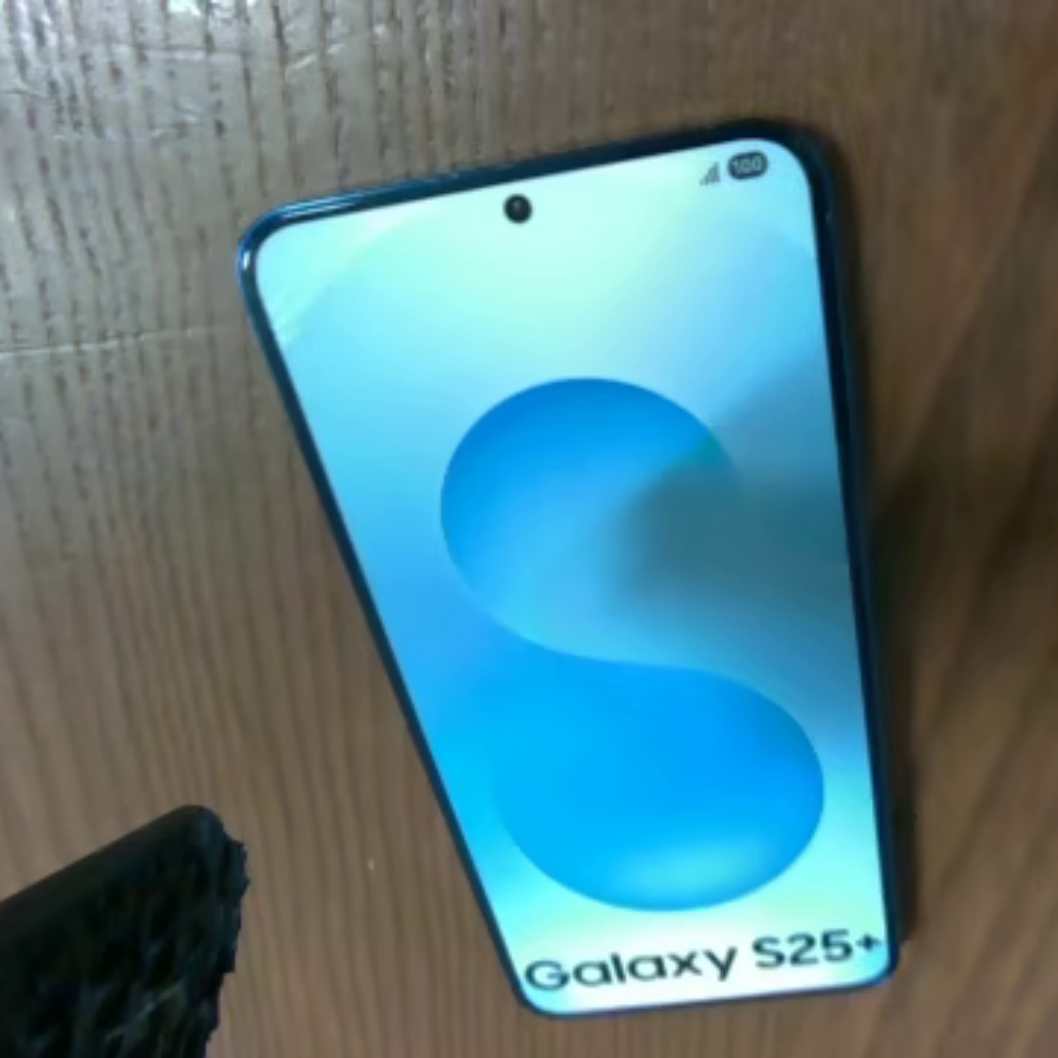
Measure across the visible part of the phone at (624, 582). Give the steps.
Actual size ~ 7.5 cm
Opposite edges: (370, 623), (861, 545)
Size in pixels = sqrt((861 - 370)**2 + (623 - 545)**2) = 497 px
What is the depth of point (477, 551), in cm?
14.2
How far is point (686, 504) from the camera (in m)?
0.138
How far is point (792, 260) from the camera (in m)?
0.121
